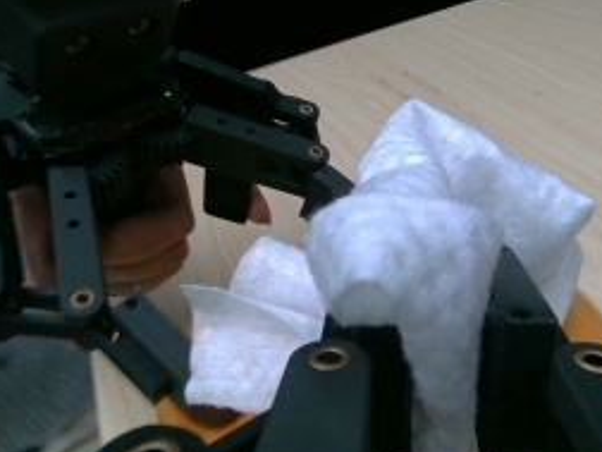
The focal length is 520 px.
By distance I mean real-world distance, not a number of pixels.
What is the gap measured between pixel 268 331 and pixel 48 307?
6.7 cm

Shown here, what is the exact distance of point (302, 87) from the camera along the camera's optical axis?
484mm

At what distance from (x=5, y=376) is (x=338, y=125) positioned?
117.1 centimetres

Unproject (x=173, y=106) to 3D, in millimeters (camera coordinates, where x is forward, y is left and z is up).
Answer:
(180, 41, 39)

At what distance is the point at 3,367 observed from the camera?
128.9 cm

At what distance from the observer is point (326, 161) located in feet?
0.60

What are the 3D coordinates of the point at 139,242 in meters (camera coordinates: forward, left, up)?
(0.205, 0.059, -0.006)

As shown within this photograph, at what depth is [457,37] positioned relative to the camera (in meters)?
0.50

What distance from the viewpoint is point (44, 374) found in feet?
4.08

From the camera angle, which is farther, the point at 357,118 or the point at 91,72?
the point at 357,118

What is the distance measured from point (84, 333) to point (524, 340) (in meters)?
0.11

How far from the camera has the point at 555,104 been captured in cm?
36.7

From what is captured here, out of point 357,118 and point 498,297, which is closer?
point 498,297

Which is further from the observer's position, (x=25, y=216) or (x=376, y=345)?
(x=25, y=216)

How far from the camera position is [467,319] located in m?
0.07

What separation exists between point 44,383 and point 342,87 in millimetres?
1071

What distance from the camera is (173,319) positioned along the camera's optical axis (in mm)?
283

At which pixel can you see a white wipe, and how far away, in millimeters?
[447, 247], 73 millimeters
